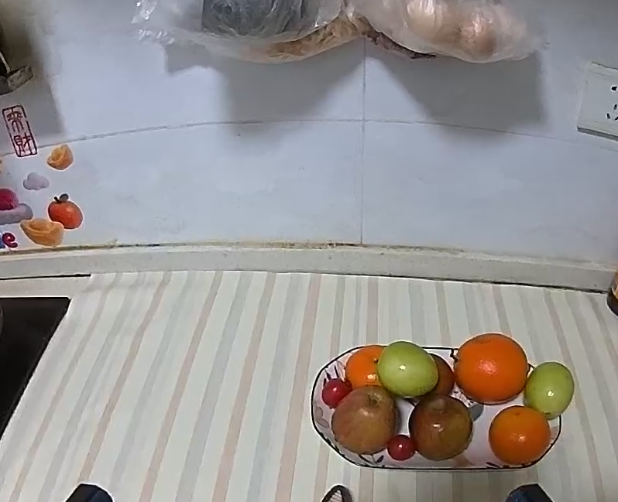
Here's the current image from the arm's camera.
Work out how far the oval patterned plate @ x=322, y=420 is from the camera's viewpoint. Tell me briefly.
Answer:
About 18.2 inches.
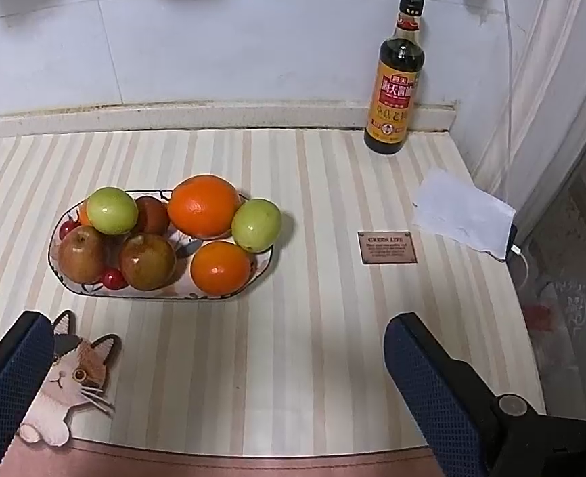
Work out how far the small card @ x=386, y=248 is from the camera's viewpoint. Tell me briefly.
Answer:
About 21.0 inches.
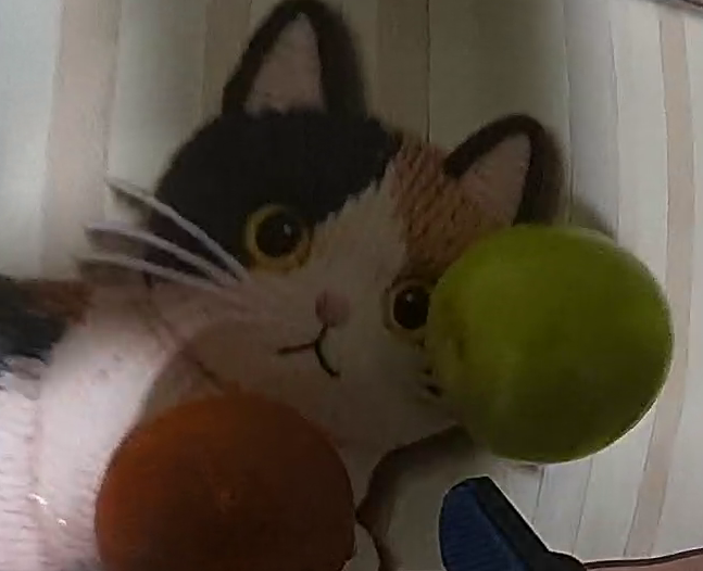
Work out how far the point at x=541, y=407 is from the camera's viewpoint. Tell me briefly.
Answer:
About 5.1 inches.
